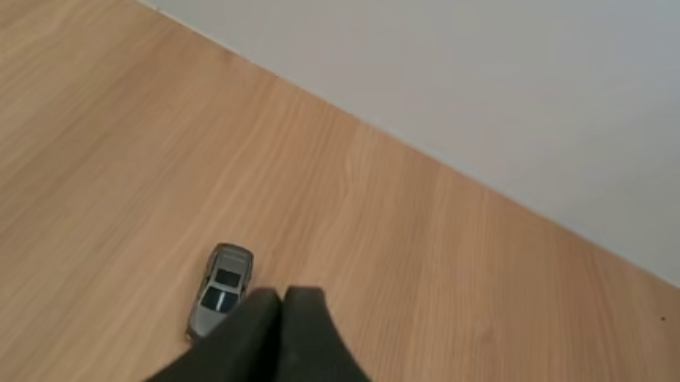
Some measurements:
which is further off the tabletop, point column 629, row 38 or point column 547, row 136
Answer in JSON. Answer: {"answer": "point column 629, row 38"}
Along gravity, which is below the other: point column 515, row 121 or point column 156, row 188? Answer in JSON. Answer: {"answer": "point column 156, row 188"}
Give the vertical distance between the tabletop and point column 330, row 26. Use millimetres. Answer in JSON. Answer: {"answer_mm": 68}
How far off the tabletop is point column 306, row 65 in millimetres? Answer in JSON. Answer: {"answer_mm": 23}
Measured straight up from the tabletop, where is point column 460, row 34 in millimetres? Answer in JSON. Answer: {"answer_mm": 118}
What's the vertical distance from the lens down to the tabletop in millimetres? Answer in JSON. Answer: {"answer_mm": 313}
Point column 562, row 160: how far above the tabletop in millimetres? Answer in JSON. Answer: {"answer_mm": 62}
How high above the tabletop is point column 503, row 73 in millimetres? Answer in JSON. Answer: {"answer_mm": 106}
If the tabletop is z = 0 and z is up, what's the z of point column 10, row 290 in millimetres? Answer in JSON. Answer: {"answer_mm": 0}
